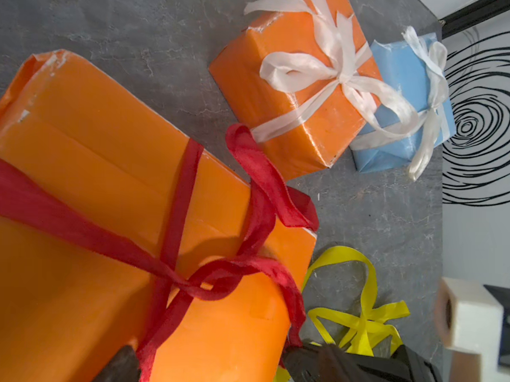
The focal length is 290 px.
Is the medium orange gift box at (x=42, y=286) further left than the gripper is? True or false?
true
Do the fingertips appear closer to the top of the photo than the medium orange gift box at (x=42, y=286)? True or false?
false
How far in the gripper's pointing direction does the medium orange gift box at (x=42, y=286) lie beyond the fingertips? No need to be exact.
0.02 meters
